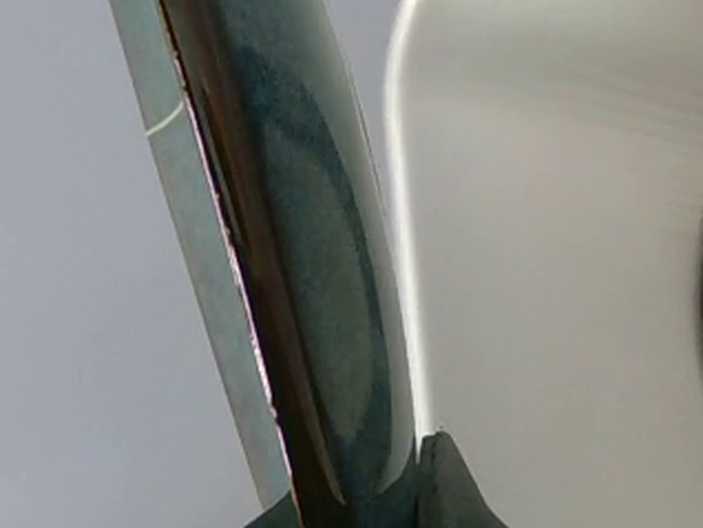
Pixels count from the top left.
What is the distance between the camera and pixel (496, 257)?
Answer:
30.2 cm.
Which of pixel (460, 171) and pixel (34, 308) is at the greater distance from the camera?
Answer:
Pixel (34, 308).
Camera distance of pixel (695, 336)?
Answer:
30.0 cm.
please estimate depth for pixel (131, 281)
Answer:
53.6 cm.
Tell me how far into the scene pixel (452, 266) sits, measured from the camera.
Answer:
29.6 cm.
